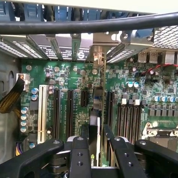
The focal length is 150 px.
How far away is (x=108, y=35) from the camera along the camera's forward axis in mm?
119

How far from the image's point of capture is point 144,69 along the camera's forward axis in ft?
0.78

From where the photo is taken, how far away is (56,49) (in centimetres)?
15.1

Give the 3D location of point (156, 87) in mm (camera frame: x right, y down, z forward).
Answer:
(110, -2, 241)

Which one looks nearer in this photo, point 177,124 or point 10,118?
point 10,118

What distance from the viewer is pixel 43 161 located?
0.300 ft

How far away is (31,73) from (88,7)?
0.17 meters

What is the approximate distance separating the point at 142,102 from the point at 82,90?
0.303 feet

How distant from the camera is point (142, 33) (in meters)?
0.11

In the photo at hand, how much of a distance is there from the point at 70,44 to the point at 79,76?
0.09 metres

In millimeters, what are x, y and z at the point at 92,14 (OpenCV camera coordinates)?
(2, -51, 101)

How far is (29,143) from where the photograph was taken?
0.21 meters

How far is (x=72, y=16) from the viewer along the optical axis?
0.348 feet

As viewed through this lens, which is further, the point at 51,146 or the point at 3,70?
the point at 3,70

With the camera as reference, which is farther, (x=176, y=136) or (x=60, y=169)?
(x=176, y=136)

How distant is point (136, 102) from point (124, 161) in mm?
150

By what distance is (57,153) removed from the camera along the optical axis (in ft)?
0.32
